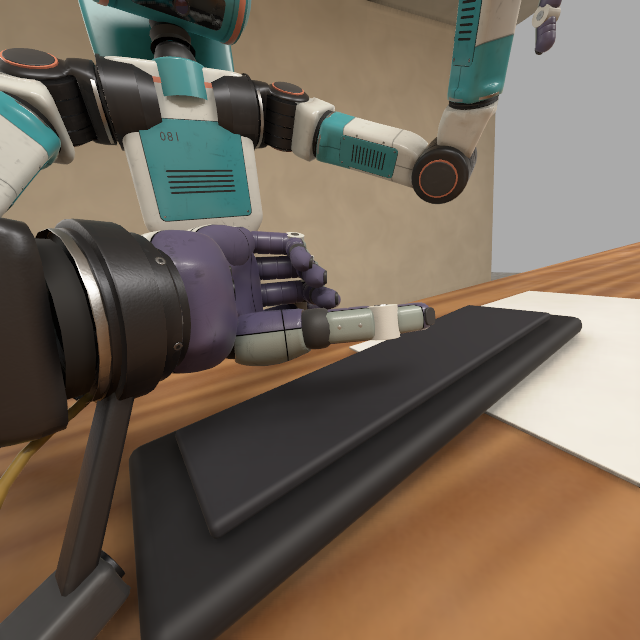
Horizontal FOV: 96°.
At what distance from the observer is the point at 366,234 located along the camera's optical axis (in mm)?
3219

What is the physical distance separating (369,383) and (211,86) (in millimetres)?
586

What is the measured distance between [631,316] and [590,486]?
11.69 inches

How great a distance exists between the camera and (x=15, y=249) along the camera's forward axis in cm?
7.1

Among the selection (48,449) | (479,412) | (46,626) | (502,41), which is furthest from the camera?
(502,41)

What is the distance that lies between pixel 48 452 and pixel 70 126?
0.496m

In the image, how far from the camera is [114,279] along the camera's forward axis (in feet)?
0.269

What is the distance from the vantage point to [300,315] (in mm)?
145

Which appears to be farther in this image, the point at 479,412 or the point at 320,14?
the point at 320,14

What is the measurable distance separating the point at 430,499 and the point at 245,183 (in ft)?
1.940

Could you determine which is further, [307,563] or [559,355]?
[559,355]

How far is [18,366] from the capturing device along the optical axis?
75 mm

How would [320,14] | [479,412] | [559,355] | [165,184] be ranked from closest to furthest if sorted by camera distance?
[479,412] < [559,355] < [165,184] < [320,14]

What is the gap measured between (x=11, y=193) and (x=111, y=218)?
231.7cm

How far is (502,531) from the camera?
11.8 cm

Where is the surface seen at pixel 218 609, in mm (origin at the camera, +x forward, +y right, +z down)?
(91, -32, 92)

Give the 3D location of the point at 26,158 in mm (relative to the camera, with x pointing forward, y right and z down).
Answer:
(343, -349, -192)

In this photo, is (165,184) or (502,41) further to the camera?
(165,184)

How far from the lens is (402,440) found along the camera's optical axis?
0.148 metres

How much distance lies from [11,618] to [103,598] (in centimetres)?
2.1

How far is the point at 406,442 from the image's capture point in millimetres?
147

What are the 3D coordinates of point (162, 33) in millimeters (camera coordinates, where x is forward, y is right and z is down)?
(465, -254, -462)

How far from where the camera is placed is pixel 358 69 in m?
2.848
